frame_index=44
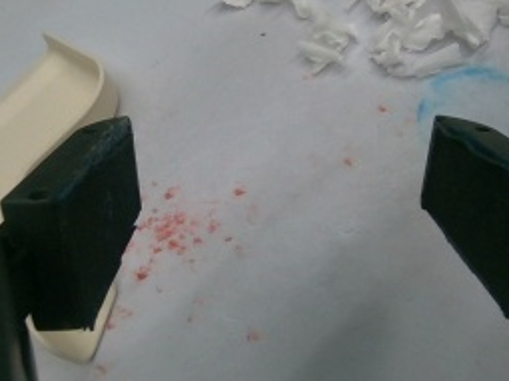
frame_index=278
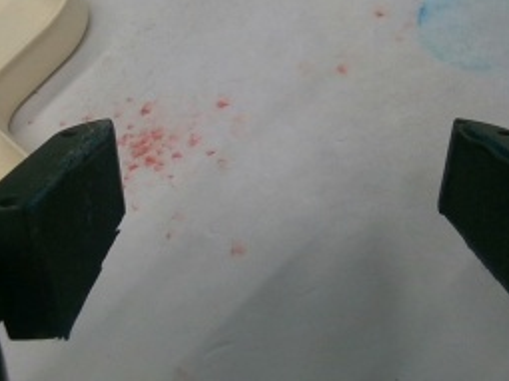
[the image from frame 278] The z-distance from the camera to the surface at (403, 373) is 10.8 cm.
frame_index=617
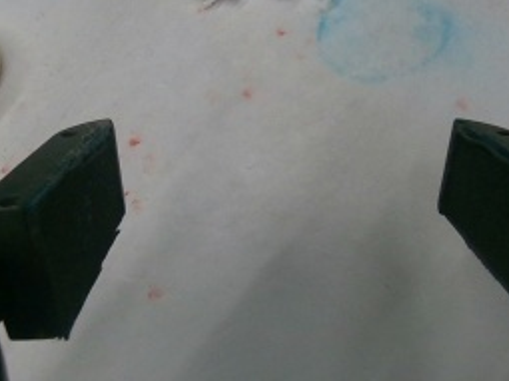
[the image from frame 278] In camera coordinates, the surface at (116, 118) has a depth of 17.4 cm.
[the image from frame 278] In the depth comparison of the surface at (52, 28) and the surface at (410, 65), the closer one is the surface at (410, 65).
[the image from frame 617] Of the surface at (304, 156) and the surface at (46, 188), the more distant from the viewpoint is the surface at (304, 156).
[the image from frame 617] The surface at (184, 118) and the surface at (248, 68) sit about 3.0 cm from each other.
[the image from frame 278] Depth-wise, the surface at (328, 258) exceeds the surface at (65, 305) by 4.8 cm.
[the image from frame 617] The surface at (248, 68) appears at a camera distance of 16.0 cm.
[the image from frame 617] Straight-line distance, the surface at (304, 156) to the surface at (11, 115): 13.5 cm.
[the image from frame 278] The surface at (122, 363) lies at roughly 12.9 cm from the camera.
